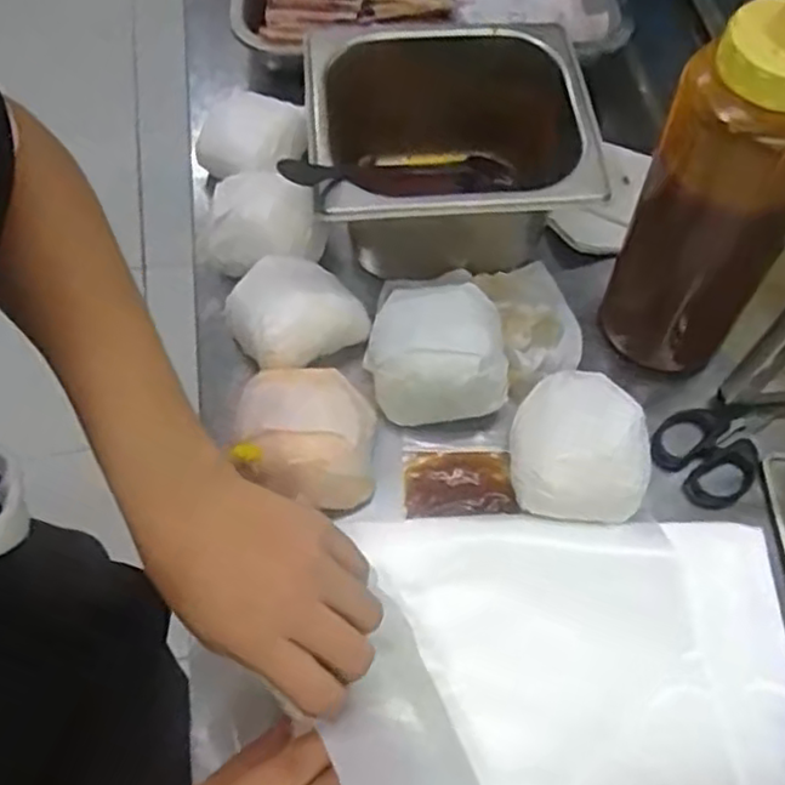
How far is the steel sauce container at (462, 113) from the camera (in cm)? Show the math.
Endpoints: (306, 156), (603, 156)
True span ≈ 19.6 cm
Span in pixels = 603 - 306 = 297 px
Focal length ≈ 780 px
Distance from the camera = focal length * true span / span in pixels = 780 * 19.6 / 297 = 51.5 cm
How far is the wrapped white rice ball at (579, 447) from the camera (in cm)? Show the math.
Endpoints: (579, 370), (579, 523)
True span ≈ 8.9 cm
Span in pixels = 523 - 370 = 153 px
Distance from the camera = focal length * true span / span in pixels = 780 * 8.9 / 153 = 45.4 cm
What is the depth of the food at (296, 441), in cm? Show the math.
Endpoints: (329, 368), (329, 516)
True span ≈ 8.5 cm
Span in pixels = 516 - 368 = 148 px
Distance from the camera = focal length * true span / span in pixels = 780 * 8.5 / 148 = 44.8 cm
